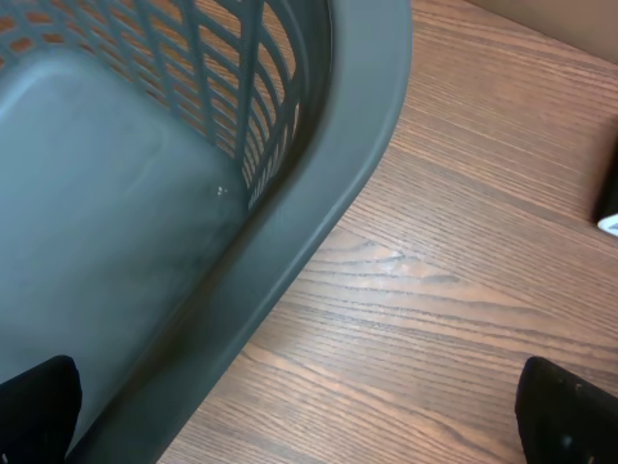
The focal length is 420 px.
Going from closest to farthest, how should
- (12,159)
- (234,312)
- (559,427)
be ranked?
(559,427), (234,312), (12,159)

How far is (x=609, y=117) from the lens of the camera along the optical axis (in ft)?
1.380

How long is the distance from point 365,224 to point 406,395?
6.12 inches

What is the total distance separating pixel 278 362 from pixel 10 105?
0.317m

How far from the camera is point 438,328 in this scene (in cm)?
38.2

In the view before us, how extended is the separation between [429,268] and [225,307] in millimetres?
323

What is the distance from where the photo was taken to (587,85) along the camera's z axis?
1.384ft

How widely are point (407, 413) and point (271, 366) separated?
5.04 inches

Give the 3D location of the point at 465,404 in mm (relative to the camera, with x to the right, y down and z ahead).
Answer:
(140, 154, 378)

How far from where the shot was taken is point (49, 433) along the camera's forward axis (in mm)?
82

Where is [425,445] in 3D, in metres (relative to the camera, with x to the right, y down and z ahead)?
(0.102, 0.188, 0.371)

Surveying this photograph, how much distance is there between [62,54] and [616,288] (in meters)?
0.539

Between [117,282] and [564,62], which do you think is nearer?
[117,282]

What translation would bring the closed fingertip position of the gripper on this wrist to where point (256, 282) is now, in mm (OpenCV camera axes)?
(-6, -23, -4)

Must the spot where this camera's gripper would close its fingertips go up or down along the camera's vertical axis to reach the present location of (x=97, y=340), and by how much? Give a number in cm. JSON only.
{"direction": "down", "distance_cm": 5.6}

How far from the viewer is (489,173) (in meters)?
0.402

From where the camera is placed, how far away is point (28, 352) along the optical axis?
0.324m

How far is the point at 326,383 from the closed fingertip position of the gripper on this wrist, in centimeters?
29.0

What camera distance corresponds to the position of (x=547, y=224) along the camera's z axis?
403mm

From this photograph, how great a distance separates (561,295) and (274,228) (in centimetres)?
39.4

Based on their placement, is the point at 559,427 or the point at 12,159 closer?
the point at 559,427

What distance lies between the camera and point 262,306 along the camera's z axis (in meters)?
0.091

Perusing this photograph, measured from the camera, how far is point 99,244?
34.8cm

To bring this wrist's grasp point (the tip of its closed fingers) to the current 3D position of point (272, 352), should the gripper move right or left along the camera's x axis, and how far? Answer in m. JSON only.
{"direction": "left", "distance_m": 0.027}

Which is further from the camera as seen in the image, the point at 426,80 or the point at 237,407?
the point at 426,80

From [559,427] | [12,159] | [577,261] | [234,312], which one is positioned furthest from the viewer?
[577,261]

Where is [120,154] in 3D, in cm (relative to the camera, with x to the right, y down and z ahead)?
(-16.4, -6.7, 35.5)
